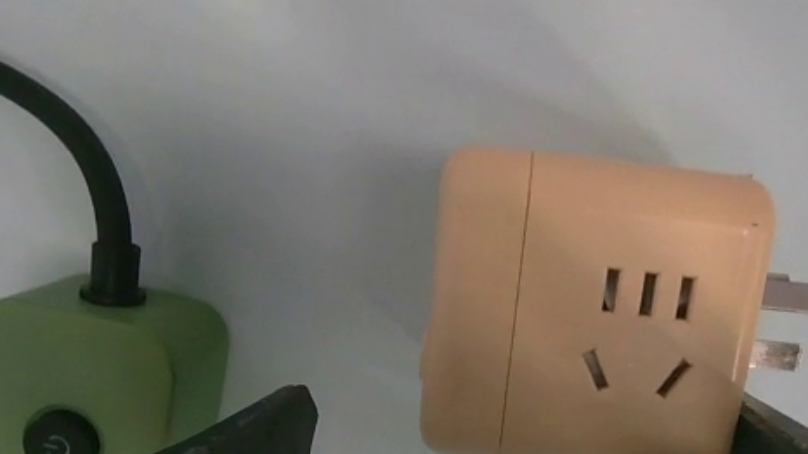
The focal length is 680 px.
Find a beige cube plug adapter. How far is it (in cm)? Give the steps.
Location: (602, 286)
Edges: (434, 296), (754, 332)
Size in pixels = √((754 − 434)² + (332 − 296)²) = 322 px
Real size ≈ 5.7 cm
Depth = focal length × real size / size in pixels = 680 × 5.7 / 322 = 12.0 cm
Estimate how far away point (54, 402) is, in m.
0.15
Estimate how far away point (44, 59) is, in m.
0.16
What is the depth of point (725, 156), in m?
0.17
